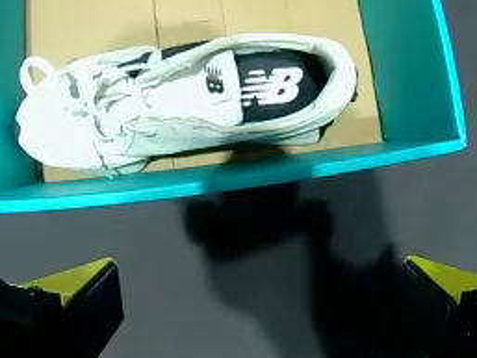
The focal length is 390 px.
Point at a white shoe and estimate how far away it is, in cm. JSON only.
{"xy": [117, 110], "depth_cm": 27.7}
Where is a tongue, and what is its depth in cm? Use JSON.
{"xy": [205, 95], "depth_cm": 27.1}
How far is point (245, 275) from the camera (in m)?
0.37
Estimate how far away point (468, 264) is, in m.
0.40
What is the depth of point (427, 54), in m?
0.28
